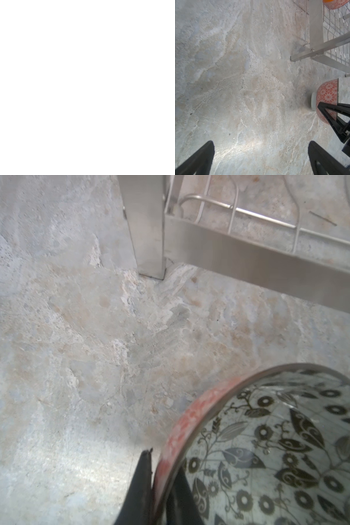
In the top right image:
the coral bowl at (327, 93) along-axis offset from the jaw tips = 13.1 centimetres.
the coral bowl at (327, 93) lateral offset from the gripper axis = 15.0 centimetres to the right.
